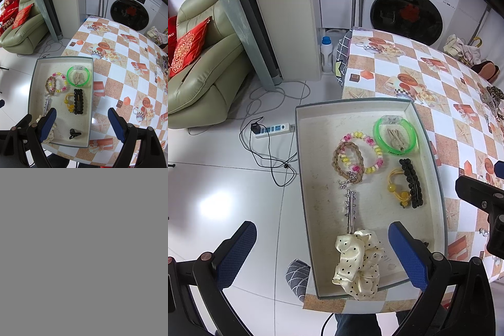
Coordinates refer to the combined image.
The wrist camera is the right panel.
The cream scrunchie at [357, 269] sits 15.7 centimeters from the camera.
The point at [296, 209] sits 79.0 centimeters from the camera.
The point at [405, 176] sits 24.9 centimeters from the camera.
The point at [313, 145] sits 25.9 centimeters from the camera.
